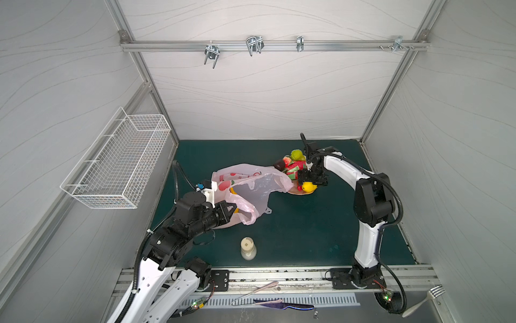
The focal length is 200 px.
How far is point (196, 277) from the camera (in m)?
0.62
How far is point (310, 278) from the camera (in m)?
0.77
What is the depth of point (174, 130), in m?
1.19
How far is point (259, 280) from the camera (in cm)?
76.6
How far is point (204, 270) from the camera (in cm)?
64.9
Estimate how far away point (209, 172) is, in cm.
105.1
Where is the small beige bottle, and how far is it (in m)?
(248, 250), 0.737 m
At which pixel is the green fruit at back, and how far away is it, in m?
(296, 155), 1.032 m
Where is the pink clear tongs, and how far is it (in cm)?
(265, 286), 73.4 cm
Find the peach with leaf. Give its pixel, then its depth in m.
(287, 160), 1.023 m
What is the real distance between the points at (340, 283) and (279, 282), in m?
0.23
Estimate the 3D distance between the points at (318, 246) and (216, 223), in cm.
48.9
